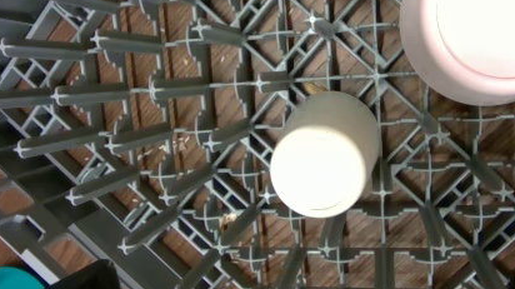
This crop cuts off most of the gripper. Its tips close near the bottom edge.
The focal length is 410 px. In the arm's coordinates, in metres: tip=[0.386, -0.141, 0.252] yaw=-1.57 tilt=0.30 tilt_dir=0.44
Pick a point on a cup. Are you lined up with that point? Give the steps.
Cup: pixel (500, 10)
Where the gripper would land: (346, 157)
Offset right in the picture: about 0.084 m
Offset up in the picture: about 0.083 m
Picture right, in the arm's axes = (cos(yaw), sin(yaw)) = (cos(-1.57), sin(-1.57)) = (0.001, -1.000)
Picture up, in the arm's axes = (-sin(yaw), cos(yaw)) = (1.000, 0.001)
Move = offset right * picture right + offset up * picture up = 0.084 * (0.001, -1.000) + 0.083 * (1.000, 0.001) = (0.083, -0.084) m
Target = tip + move = (0.386, -0.141) + (0.083, -0.084) = (0.469, -0.225) m
Length of the move = sqrt(0.083^2 + (-0.084)^2) = 0.118 m
Lined up (within 0.02 m)? 0.118 >= 0.02, so no
